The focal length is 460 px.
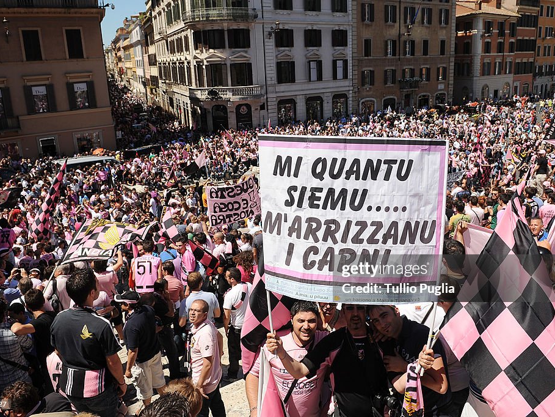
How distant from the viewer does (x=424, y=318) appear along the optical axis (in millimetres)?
3991

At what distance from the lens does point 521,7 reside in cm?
5219

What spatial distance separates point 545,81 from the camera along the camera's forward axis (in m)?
59.8

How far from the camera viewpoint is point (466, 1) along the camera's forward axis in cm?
5438

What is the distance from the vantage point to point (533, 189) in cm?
848

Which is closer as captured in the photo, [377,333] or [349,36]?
[377,333]

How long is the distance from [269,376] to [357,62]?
41.4 metres

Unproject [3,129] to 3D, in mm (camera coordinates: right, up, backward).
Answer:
(-16336, 4712, -27248)

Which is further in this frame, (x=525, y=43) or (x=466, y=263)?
(x=525, y=43)

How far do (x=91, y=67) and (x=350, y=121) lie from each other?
62.2 feet

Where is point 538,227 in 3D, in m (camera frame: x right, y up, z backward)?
(3.67, -0.27, -6.54)

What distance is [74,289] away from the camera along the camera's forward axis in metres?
3.72

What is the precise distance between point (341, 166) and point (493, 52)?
55501mm

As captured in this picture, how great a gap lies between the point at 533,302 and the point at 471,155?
13.9 meters

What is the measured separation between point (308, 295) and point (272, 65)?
116 feet

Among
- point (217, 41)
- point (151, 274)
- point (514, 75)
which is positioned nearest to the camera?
point (151, 274)

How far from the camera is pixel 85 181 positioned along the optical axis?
18917 mm

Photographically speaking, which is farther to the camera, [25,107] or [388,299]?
[25,107]

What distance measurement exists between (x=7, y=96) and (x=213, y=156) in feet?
46.3

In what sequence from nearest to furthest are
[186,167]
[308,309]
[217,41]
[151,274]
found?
[308,309] → [151,274] → [186,167] → [217,41]

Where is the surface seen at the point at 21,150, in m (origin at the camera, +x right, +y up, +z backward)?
(-15.86, 3.57, -28.29)

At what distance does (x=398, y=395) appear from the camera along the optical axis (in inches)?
130

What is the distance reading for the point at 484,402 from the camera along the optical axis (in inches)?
147
